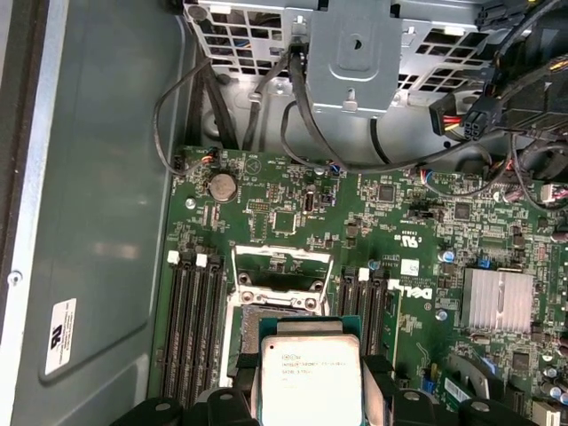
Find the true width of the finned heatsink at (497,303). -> For the finned heatsink at (497,303), the width is 0.046 m.
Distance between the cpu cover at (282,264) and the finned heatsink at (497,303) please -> The 3D distance between the cpu cover at (282,264) and the finned heatsink at (497,303) comes to 0.155 m.
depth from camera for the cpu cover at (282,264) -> In camera coordinates, the cpu cover at (282,264) has a depth of 0.262 m.
